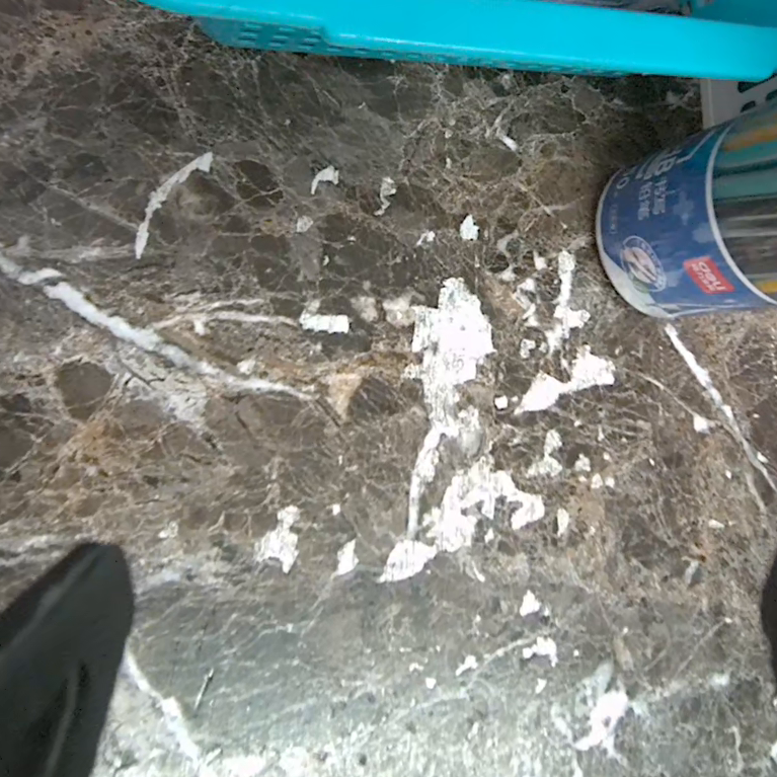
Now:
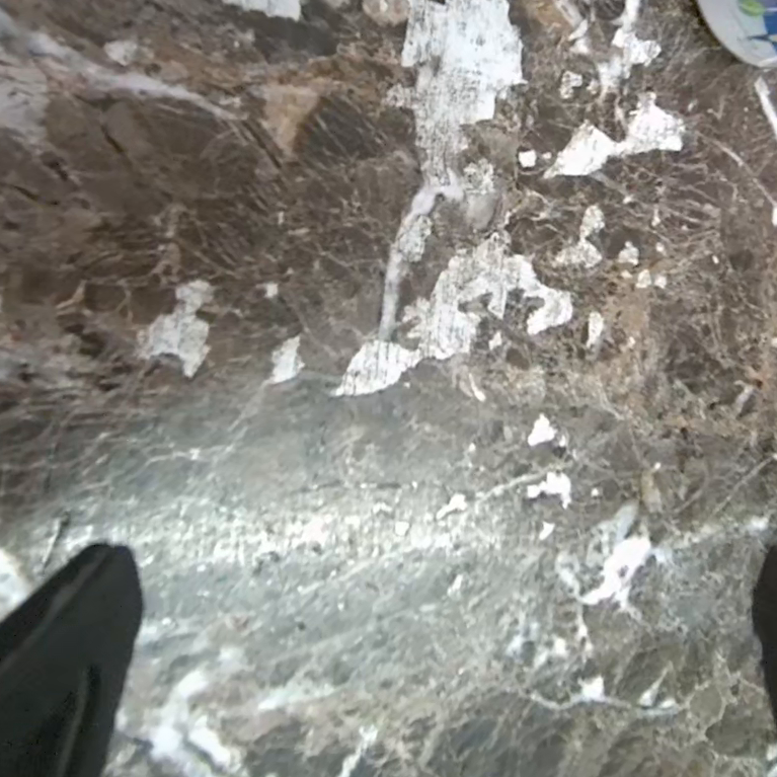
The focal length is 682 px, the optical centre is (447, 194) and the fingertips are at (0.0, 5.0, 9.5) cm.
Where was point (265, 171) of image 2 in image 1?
[330, 430]
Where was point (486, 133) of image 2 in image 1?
[471, 388]
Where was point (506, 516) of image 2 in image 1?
[507, 673]
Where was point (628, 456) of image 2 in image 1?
[600, 623]
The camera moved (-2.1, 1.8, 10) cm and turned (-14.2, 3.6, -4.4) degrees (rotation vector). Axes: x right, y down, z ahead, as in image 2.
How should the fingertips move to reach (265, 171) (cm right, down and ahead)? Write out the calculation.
Same point in image 1: (330, 430)
Lens distortion: small, but non-square pixels can throw off triangulation
Depth ~ 15.3 cm
Right of the camera = (x - centre x) * depth / focal length = (265 - 447) * 15.3 / 682 = -4.1 cm
Down from the camera = (y - centre y) * depth / focal length = (171 - 194) * 15.3 / 682 = -0.5 cm
From the fingertips = (right, down, depth) - fingertips = (-4.1, -0.5, 15.3) - (0.0, 5.0, 9.5) = (-4.1, -5.5, 5.8) cm
Is that point where the fingertips would close? no
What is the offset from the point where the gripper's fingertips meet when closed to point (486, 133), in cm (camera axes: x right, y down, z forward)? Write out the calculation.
Same point in image 1: (471, 388)
Lens distortion: small, but non-square pixels can throw off triangulation
Depth ~ 17.5 cm
Right of the camera = (x - centre x) * depth / focal length = (486 - 447) * 17.5 / 682 = 1.0 cm
Down from the camera = (y - centre y) * depth / focal length = (133 - 194) * 17.5 / 682 = -1.6 cm
From the fingertips = (right, down, depth) - fingertips = (1.0, -1.6, 17.5) - (0.0, 5.0, 9.5) = (1.0, -6.6, 8.0) cm
Is that point where the fingertips would close? no
